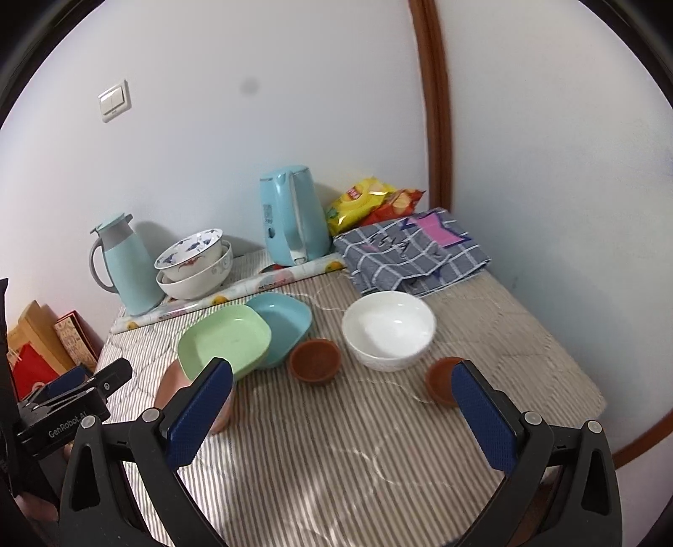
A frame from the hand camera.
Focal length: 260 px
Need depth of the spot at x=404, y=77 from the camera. 50.5 centimeters
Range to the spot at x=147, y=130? 39.8 centimeters
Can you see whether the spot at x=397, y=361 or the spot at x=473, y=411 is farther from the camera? The spot at x=397, y=361
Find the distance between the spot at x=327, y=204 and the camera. 65.9 centimeters
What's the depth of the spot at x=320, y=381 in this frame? 31.3 centimeters
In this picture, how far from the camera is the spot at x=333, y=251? 57.7 centimeters
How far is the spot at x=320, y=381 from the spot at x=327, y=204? 48.3 centimeters
